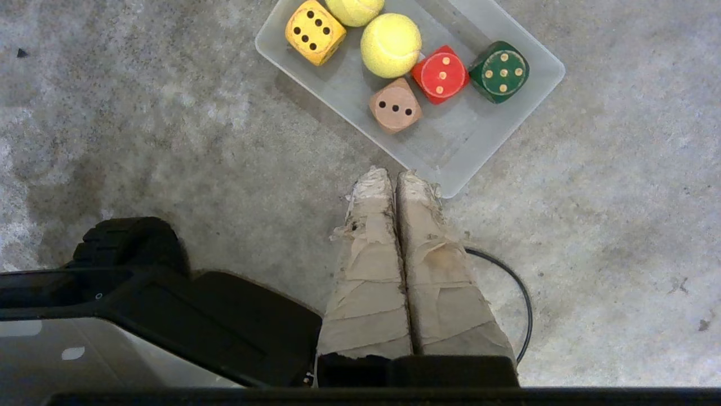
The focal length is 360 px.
I'd like the distance from the camera to the yellow die located at 314,29. (Unit: cm) A rough figure will do. 37 centimetres.
How broad is the red die located at 439,74? (Unit: cm) A rough figure will do. 5 centimetres.
